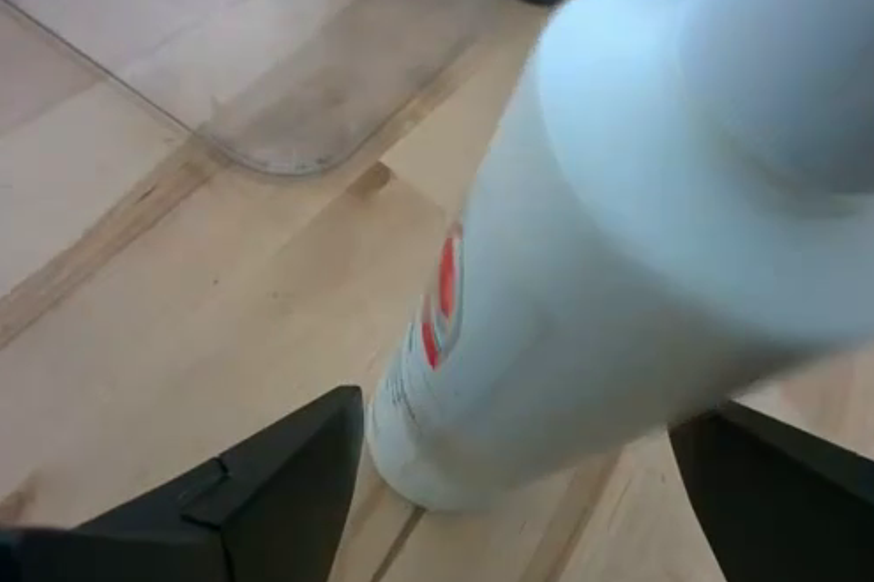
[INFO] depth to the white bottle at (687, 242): 5 centimeters
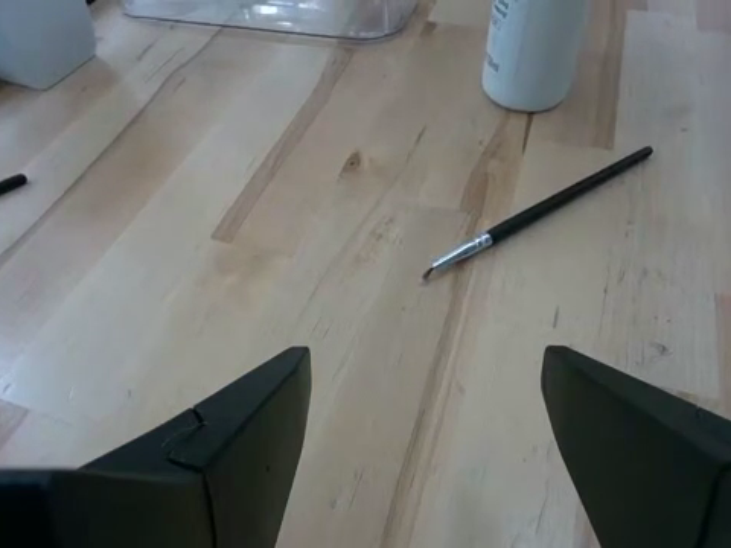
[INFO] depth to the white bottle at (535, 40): 24 centimeters
